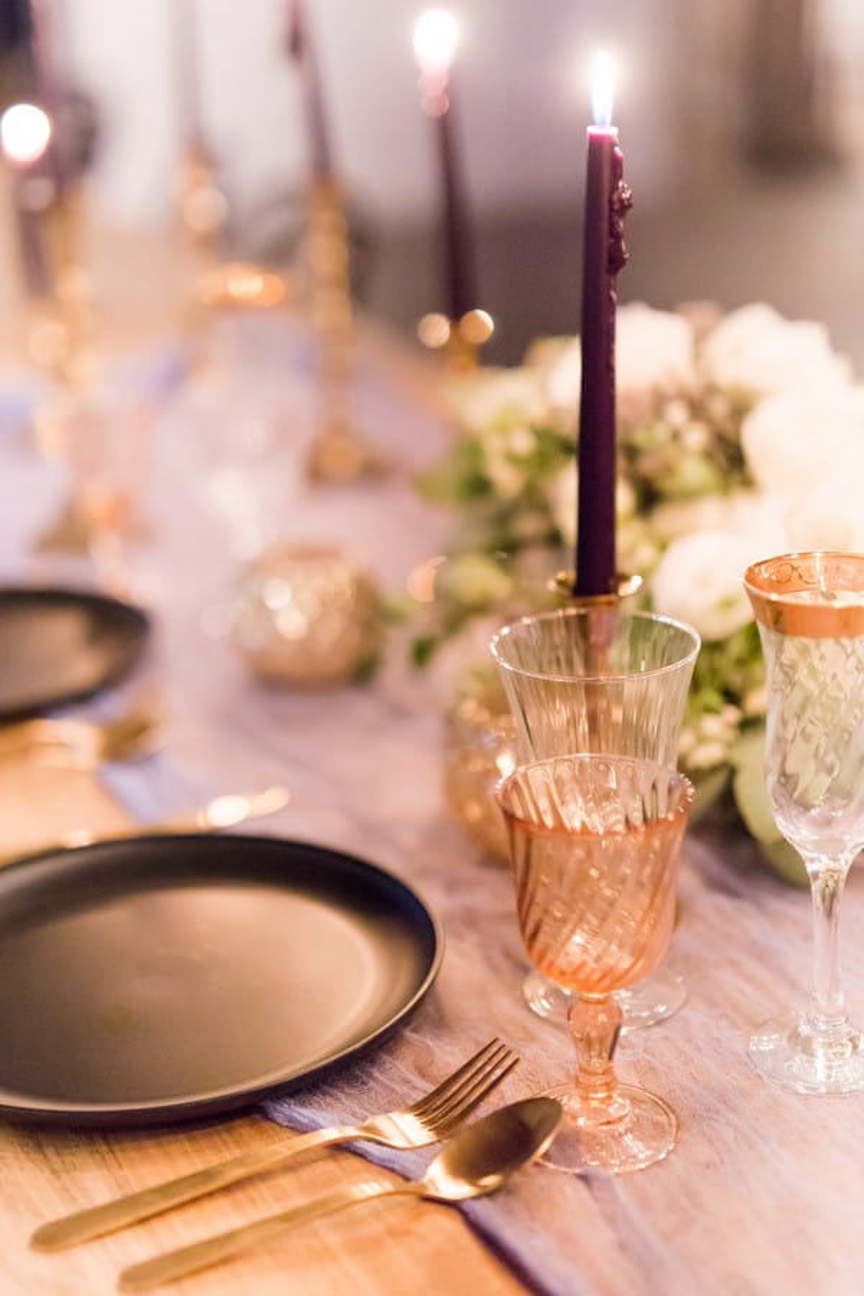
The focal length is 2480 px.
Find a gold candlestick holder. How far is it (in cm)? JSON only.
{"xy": [64, 354], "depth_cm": 172.4}
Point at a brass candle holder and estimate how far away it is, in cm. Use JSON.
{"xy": [336, 344], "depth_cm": 187.7}
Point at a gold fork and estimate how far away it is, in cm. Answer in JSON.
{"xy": [246, 1165], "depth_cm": 92.1}
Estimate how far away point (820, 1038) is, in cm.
99.3
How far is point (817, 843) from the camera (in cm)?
96.5
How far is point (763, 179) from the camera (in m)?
2.349
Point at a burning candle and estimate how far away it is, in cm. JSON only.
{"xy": [601, 343], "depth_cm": 101.9}
